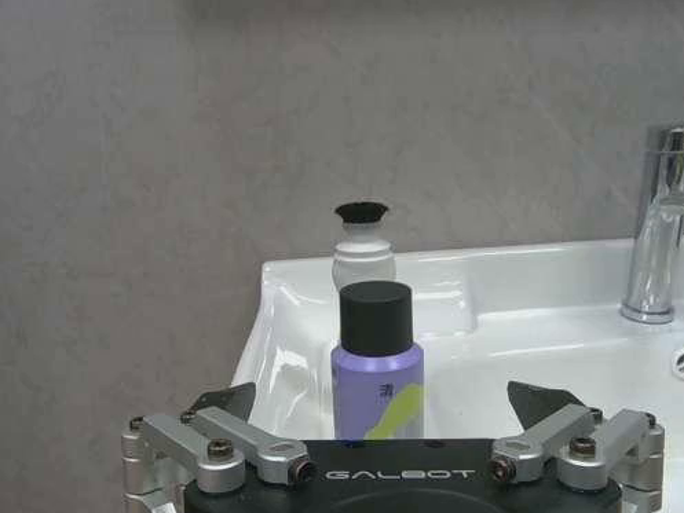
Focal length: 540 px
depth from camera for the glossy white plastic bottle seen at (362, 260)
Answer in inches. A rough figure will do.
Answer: 14
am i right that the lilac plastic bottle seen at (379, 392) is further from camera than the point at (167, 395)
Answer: No.
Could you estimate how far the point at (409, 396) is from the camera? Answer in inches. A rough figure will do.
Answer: 10
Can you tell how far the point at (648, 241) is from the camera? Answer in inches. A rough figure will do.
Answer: 20
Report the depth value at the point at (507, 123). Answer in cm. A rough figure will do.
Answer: 56
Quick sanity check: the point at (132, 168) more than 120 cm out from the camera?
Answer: No.
